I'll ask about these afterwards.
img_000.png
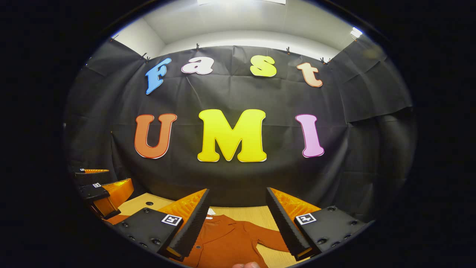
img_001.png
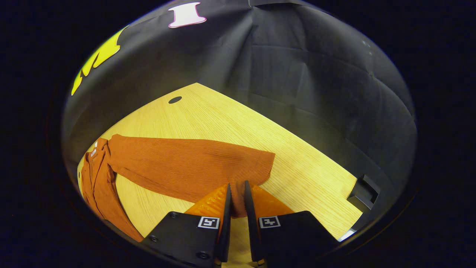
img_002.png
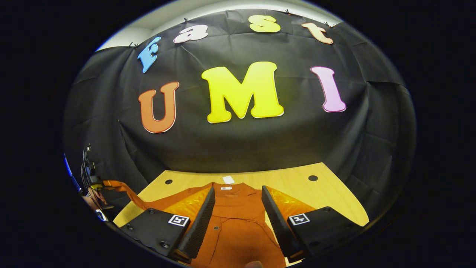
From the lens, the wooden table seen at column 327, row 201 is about 32.0 cm away.
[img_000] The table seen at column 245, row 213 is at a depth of 53.9 cm.
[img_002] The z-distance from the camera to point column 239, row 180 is 60.9 cm.
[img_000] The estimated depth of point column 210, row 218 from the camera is 46.2 cm.
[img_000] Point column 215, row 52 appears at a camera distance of 71.0 cm.
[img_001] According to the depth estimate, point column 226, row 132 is 21.4 cm from the camera.
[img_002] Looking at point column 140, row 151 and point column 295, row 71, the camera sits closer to point column 295, row 71.
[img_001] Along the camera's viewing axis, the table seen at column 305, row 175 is 14.1 cm out.
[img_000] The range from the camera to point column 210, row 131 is 60.8 cm.
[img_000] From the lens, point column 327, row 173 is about 61.9 cm away.
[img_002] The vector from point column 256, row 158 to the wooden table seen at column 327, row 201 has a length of 44.8 cm.
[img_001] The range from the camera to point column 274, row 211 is 7.6 cm.
